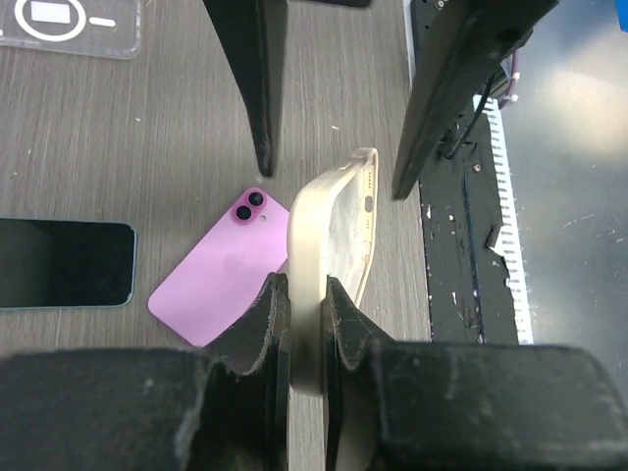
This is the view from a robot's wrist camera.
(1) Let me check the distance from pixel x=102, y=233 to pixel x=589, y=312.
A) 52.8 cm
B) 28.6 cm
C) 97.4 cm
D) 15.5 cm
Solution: A
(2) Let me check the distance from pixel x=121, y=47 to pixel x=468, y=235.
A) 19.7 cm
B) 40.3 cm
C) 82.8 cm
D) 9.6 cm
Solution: B
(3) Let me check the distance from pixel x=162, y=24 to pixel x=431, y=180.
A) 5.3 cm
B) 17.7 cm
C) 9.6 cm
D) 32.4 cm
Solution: D
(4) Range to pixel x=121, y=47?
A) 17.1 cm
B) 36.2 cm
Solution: B
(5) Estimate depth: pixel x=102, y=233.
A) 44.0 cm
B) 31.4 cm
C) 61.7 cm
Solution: B
